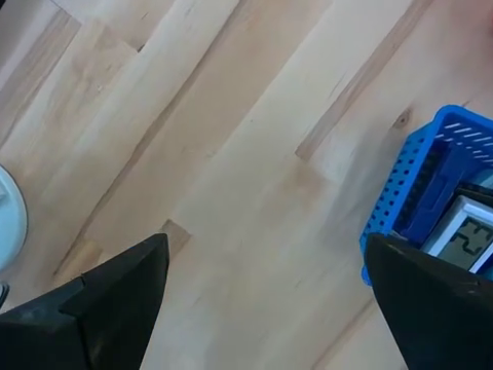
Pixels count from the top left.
What is the separation between the fingertips and the small white clock at (475, 227)?
Options: 63.2 centimeters | 17.1 centimeters | 8.9 centimeters | 32.8 centimeters
17.1 centimeters
